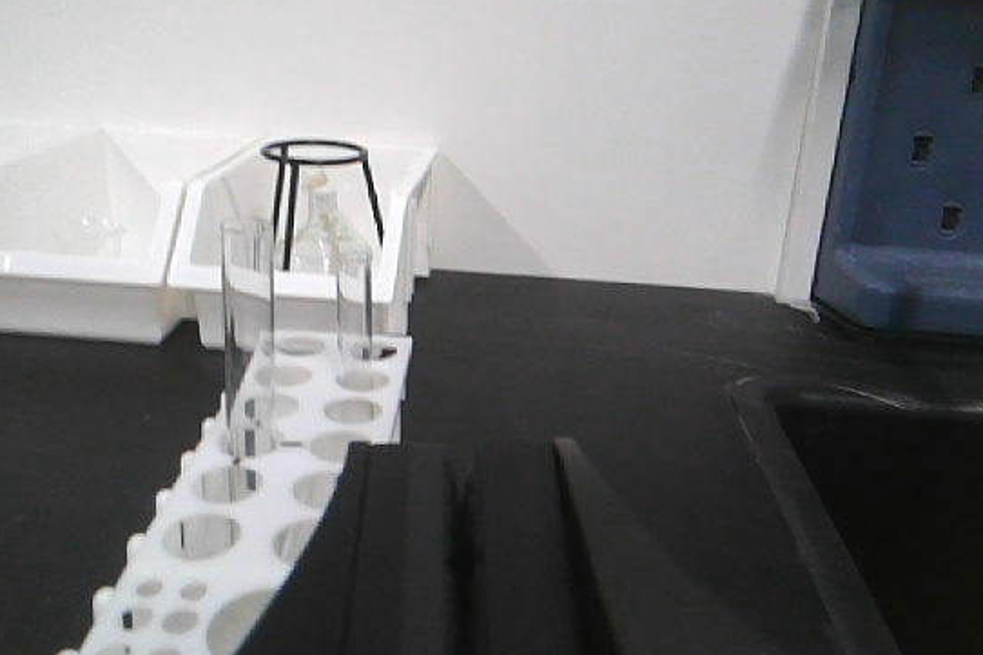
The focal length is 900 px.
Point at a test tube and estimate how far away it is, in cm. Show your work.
Location: (249, 291)
Opposite edges: (246, 218), (249, 454)
Apparent span = sqrt((249 - 246)**2 + (454 - 218)**2) = 236 px
Actual span ~ 8.5 cm
Distance = focal length * actual span / apparent span = 900 * 8.5 / 236 = 32.4 cm
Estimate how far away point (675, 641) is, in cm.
7.3
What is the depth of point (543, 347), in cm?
67.6
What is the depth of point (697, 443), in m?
0.551
